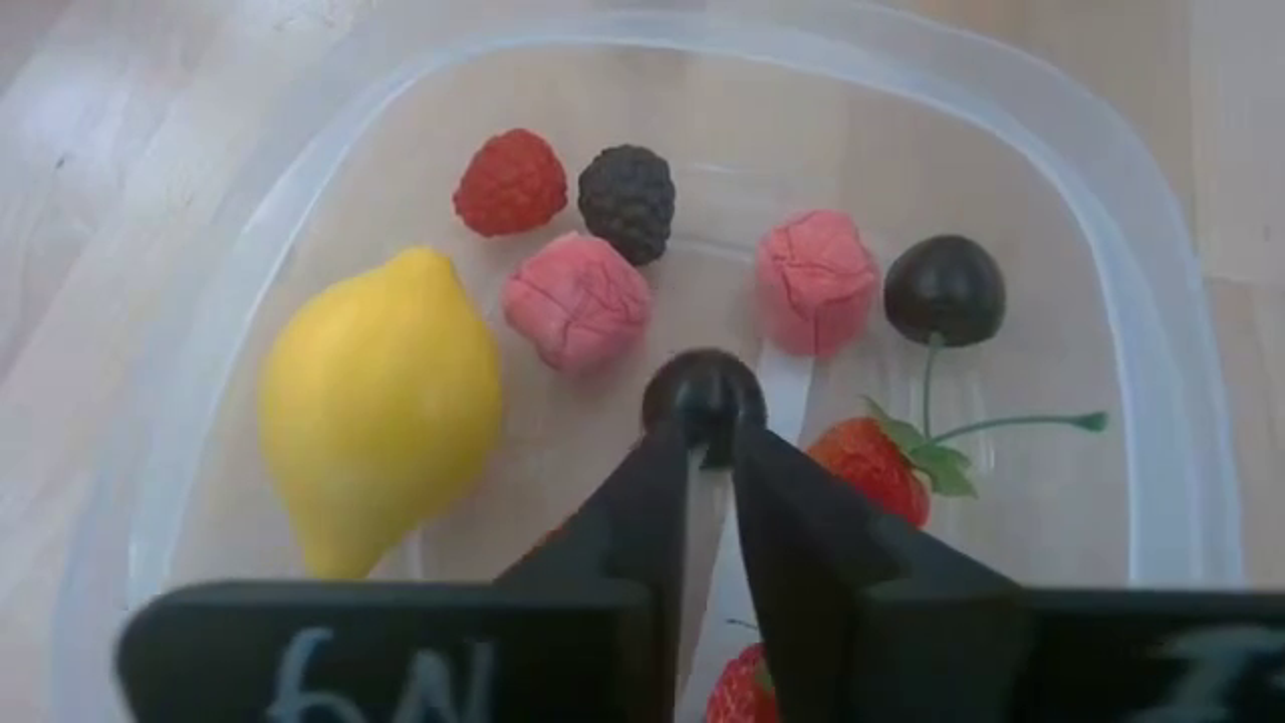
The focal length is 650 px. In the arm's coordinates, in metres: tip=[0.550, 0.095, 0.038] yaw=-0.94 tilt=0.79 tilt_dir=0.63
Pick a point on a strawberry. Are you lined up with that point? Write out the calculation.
Strawberry: pixel (876, 462)
Spot straight below the gripper: (688, 522)
Gap right in the image ≈ 0.036 m
Gap up in the image ≈ 0.006 m
Image right, in the arm's axes = (cos(yaw), sin(yaw)) = (cos(-0.94), sin(-0.94)) = (0.590, -0.808)
Image up, in the arm's axes = (-sin(yaw), cos(yaw)) = (0.808, 0.590)
Move = gap right × image right + gap up × image up = 0.036 × (0.590, -0.808) + 0.006 × (0.808, 0.590) = (0.026, -0.026) m
Goal = tip + move = (0.550, 0.095) + (0.026, -0.026) = (0.576, 0.069) m
Distance to move = √(0.026² + (-0.026)²) = 0.037 m
Lined up (within 0.02 m)? 0.037 ≥ 0.02, so no
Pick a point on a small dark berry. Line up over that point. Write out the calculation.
Small dark berry: pixel (701, 386)
Spot straight below the gripper: (688, 522)
Gap right in the image ≈ 0.002 m
Gap up in the image ≈ 0.021 m
Image right, in the arm's axes = (cos(yaw), sin(yaw)) = (cos(-0.94), sin(-0.94)) = (0.590, -0.808)
Image up, in the arm's axes = (-sin(yaw), cos(yaw)) = (0.808, 0.590)
Move = gap right × image right + gap up × image up = 0.002 × (0.590, -0.808) + 0.021 × (0.808, 0.590) = (0.018, 0.011) m
Goal = tip + move = (0.550, 0.095) + (0.018, 0.011) = (0.568, 0.106) m
Distance to move = √(0.018² + 0.011²) = 0.021 m
Lined up already (within 0.02 m)? 0.021 ≥ 0.02, so no
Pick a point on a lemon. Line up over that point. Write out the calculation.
Lemon: pixel (382, 402)
Spot straight below the gripper: (688, 522)
Gap right in the image ≈ -0.056 m
Gap up in the image ≈ 0.012 m
Image right, in the arm's axes = (cos(yaw), sin(yaw)) = (cos(-0.94), sin(-0.94)) = (0.590, -0.808)
Image up, in the arm's axes = (-sin(yaw), cos(yaw)) = (0.808, 0.590)
Move = gap right × image right + gap up × image up = -0.056 × (0.590, -0.808) + 0.012 × (0.808, 0.590) = (-0.023, 0.052) m
Goal = tip + move = (0.550, 0.095) + (-0.023, 0.052) = (0.527, 0.147) m
Distance to move = √((-0.023)² + 0.052²) = 0.057 m
Lined up already (within 0.02 m)? 0.057 ≥ 0.02, so no
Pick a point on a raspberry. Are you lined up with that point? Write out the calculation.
Raspberry: pixel (508, 181)
Spot straight below the gripper: (688, 522)
Gap right in the image ≈ -0.042 m
Gap up in the image ≈ 0.071 m
Image right, in the arm's axes = (cos(yaw), sin(yaw)) = (cos(-0.94), sin(-0.94)) = (0.590, -0.808)
Image up, in the arm's axes = (-sin(yaw), cos(yaw)) = (0.808, 0.590)
Move = gap right × image right + gap up × image up = -0.042 × (0.590, -0.808) + 0.071 × (0.808, 0.590) = (0.033, 0.076) m
Goal = tip + move = (0.550, 0.095) + (0.033, 0.076) = (0.583, 0.171) m
Distance to move = √(0.033² + 0.076²) = 0.083 m
Lined up (within 0.02 m)? 0.083 ≥ 0.02, so no
